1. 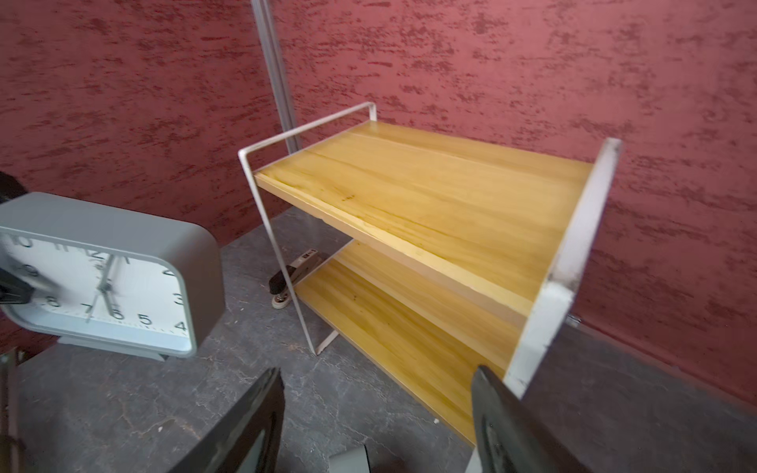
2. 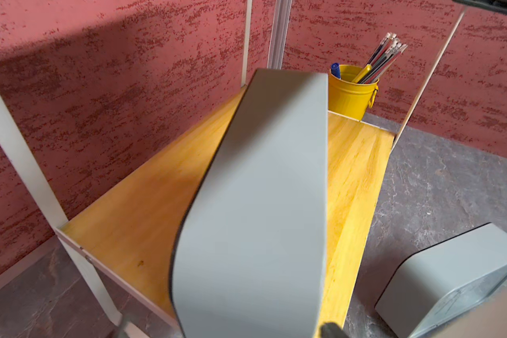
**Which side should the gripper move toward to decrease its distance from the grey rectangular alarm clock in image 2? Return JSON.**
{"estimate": "right"}

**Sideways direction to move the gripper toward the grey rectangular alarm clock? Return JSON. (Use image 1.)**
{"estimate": "left"}

